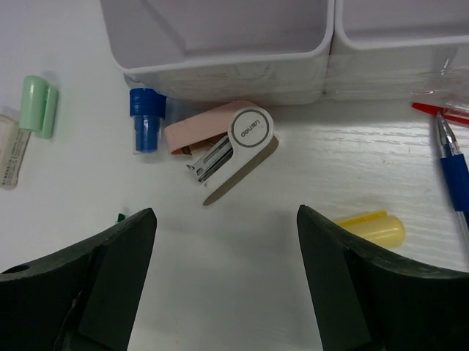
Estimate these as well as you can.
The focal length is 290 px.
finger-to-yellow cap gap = 7.8 cm
